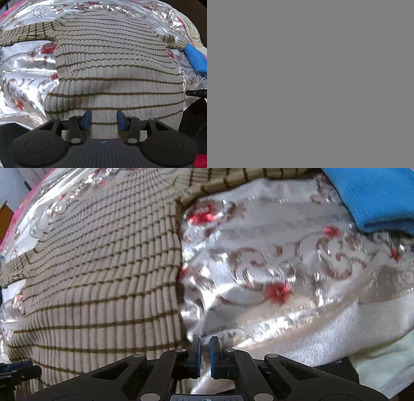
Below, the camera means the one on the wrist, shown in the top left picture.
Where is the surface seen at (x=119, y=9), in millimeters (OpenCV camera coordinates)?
(85, -436, 380)

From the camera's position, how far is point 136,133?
6.8 cm

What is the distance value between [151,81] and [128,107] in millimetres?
75

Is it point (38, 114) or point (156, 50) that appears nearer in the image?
point (38, 114)

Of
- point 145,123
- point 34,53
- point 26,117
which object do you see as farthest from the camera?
point 34,53

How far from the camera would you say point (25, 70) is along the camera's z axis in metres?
0.15

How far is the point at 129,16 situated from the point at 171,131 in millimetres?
510

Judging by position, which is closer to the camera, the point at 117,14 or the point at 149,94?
the point at 149,94

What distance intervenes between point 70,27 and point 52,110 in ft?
0.77

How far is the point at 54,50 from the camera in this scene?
0.622 feet

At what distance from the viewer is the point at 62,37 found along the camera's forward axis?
0.641 feet

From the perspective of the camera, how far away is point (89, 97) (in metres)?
0.16

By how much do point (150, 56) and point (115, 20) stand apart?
0.618 ft

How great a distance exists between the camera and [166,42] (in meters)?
0.31

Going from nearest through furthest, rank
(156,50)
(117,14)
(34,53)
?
(34,53), (156,50), (117,14)

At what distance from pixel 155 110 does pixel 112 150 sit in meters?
0.16

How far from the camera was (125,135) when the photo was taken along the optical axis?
0.15 meters

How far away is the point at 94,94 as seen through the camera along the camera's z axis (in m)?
0.16

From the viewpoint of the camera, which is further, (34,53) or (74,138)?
(34,53)

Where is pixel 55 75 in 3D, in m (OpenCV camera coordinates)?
(-0.096, -0.028, 0.171)

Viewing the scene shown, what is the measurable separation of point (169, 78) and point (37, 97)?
0.30 metres

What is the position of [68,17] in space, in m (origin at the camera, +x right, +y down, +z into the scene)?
(-0.121, -0.247, 0.247)

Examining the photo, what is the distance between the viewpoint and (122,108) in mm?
163
